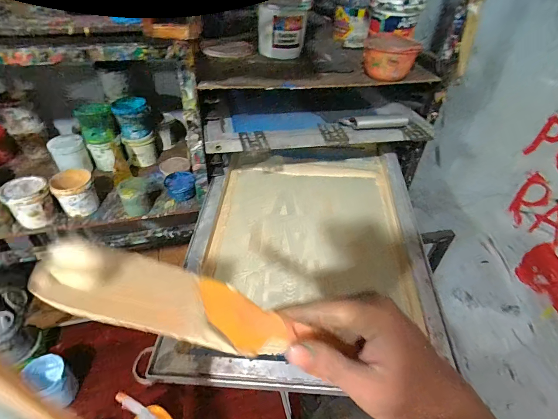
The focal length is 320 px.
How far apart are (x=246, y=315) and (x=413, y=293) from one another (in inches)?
17.89

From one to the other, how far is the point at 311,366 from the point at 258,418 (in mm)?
657

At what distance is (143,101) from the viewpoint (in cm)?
122.7

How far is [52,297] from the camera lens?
0.425ft

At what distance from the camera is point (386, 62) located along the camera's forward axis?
0.640 meters

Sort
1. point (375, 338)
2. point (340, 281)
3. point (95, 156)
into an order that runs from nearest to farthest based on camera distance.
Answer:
point (375, 338) → point (340, 281) → point (95, 156)

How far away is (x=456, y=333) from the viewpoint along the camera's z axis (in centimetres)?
118.5

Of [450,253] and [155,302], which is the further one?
[450,253]

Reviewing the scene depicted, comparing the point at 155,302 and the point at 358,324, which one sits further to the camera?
the point at 358,324

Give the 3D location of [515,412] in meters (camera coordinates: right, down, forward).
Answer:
(0.758, 0.649, 1.020)

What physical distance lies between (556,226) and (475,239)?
0.802 feet

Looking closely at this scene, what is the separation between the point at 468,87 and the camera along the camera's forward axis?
1.052 m

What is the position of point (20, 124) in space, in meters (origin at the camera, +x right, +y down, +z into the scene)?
(-0.987, -0.325, 1.214)

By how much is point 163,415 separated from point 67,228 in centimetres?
72.9

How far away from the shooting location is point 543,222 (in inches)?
32.33

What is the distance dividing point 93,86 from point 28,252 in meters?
0.645

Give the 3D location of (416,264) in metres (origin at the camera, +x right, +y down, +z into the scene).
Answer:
(0.261, 0.104, 0.601)

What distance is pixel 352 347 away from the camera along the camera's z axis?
22.9 centimetres

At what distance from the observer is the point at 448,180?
1.100 meters

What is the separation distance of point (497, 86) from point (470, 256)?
0.531 metres

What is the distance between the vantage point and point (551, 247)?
803 millimetres

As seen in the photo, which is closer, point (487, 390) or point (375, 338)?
point (375, 338)

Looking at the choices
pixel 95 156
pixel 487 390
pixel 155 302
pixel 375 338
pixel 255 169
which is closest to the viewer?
pixel 155 302
